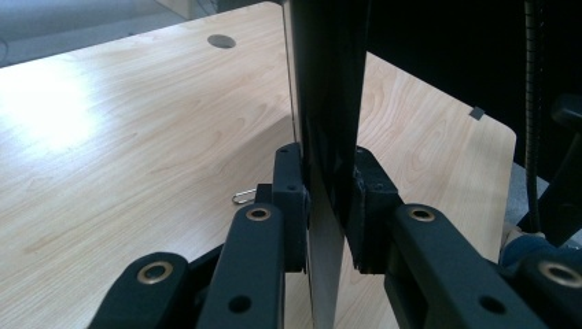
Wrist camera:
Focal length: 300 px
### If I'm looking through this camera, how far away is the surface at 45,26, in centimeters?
153.0 cm

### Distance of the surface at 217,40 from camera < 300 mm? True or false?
false

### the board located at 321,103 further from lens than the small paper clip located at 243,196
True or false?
false

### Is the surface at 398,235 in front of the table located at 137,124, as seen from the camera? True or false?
true

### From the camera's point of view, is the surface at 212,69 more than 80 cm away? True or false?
false

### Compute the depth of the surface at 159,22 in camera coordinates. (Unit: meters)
1.833 m

